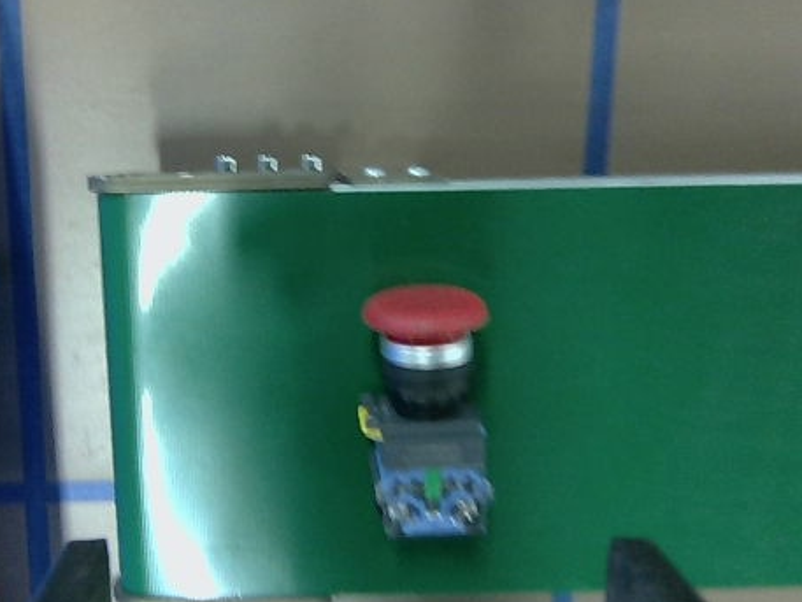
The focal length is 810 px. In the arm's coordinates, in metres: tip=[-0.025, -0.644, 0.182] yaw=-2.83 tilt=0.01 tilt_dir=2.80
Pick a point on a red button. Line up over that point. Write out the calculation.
Red button: pixel (425, 401)
Where the gripper would land: (339, 386)
Gap right in the image ≈ 0.028 m
Gap up in the image ≈ -0.004 m
Image right, in the arm's axes = (cos(yaw), sin(yaw)) = (cos(-2.83), sin(-2.83)) = (-0.952, -0.307)
Image up, in the arm's axes = (-sin(yaw), cos(yaw)) = (0.307, -0.952)
Move = gap right × image right + gap up × image up = 0.028 × (-0.952, -0.307) + (-0.004) × (0.307, -0.952) = (-0.028, -0.005) m
Goal = tip + move = (-0.025, -0.644) + (-0.028, -0.005) = (-0.053, -0.649) m
Length of the move = √((-0.028)² + (-0.005)²) = 0.028 m
Lined up before moving (within 0.02 m)? 0.028 ≥ 0.02, so no
